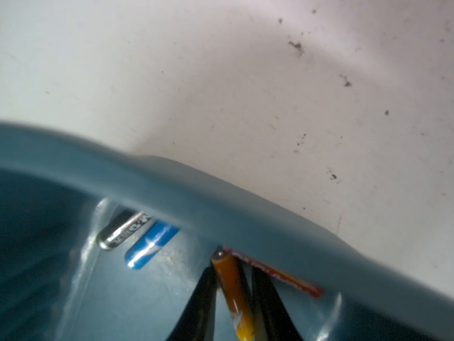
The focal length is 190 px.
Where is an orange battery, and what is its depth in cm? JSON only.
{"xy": [232, 295], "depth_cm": 8.6}
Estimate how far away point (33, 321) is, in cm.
8.9
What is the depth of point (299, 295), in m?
0.095
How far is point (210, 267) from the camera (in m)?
0.092
